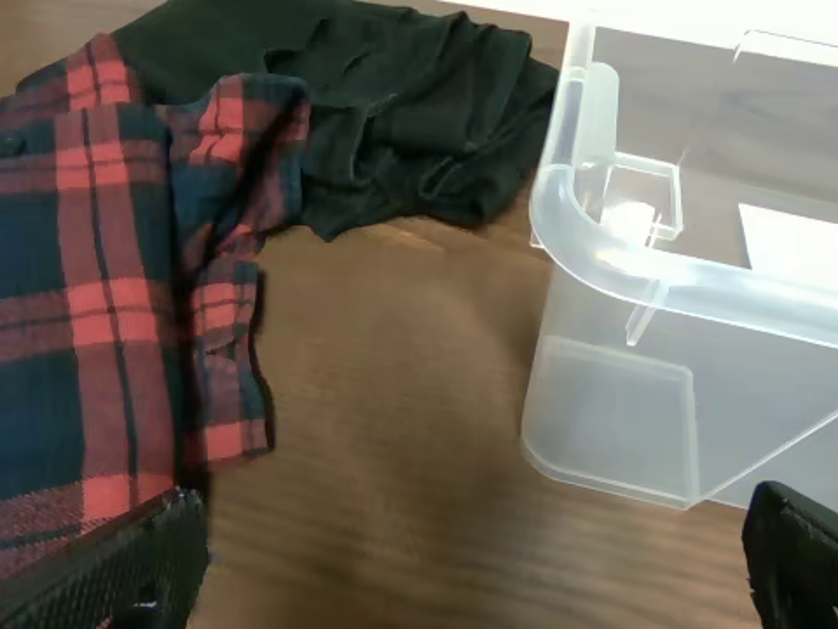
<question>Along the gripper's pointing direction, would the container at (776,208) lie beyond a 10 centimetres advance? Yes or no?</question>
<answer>yes</answer>
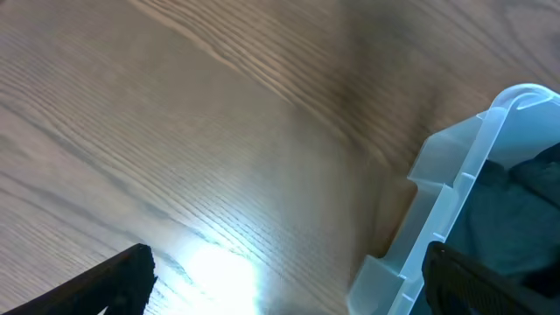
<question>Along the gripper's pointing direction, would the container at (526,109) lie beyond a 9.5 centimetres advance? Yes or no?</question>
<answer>yes</answer>
